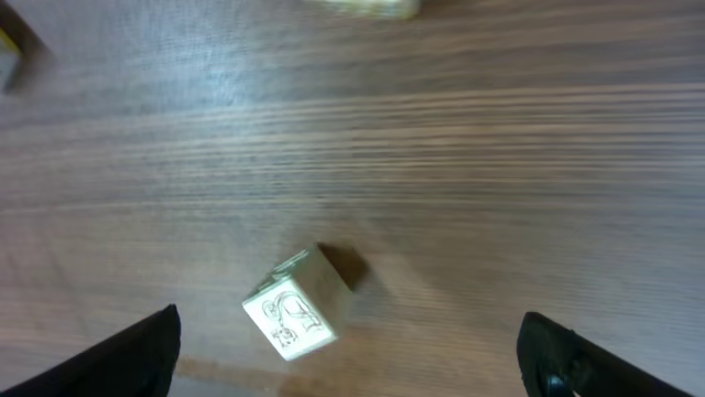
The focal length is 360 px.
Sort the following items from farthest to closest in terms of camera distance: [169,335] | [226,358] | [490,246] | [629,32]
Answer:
[226,358]
[490,246]
[629,32]
[169,335]

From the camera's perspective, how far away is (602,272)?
0.456 feet

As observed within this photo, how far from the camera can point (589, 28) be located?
0.117m

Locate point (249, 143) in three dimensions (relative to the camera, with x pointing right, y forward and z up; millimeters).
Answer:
(-45, 160, 24)

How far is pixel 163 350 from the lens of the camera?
0.085 m

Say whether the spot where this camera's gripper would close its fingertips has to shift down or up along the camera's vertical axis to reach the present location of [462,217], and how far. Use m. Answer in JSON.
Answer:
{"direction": "up", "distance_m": 0.027}

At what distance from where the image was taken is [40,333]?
0.244 m

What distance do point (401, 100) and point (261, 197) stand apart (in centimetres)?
7.7

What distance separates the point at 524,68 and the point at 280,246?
127 mm

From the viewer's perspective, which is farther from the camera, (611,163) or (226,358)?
(226,358)

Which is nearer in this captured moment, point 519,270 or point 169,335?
point 169,335

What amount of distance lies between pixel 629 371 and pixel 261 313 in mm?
121

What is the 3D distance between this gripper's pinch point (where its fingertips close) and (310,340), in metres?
0.057

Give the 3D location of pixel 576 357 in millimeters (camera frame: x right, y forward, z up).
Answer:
(45, 70, -32)

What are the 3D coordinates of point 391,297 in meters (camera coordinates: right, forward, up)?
(0.020, 0.166, -0.046)

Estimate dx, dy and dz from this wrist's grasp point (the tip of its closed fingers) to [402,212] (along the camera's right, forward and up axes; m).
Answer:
(0.023, 0.057, 0.029)

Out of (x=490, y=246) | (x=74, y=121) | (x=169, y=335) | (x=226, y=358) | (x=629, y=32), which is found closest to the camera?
(x=169, y=335)

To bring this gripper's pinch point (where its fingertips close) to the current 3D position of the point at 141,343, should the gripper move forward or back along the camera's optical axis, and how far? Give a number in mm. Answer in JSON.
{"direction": "back", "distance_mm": 18}

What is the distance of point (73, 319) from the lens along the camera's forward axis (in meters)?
0.230

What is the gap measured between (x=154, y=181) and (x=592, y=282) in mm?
203

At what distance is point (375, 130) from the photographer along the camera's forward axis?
0.144m

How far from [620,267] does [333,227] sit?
0.116 m

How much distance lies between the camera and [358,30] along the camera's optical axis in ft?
0.441

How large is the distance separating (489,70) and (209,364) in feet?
0.700

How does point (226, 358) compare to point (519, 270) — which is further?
point (226, 358)

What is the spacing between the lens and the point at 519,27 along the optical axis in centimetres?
12.1

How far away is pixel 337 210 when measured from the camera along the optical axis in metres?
0.159
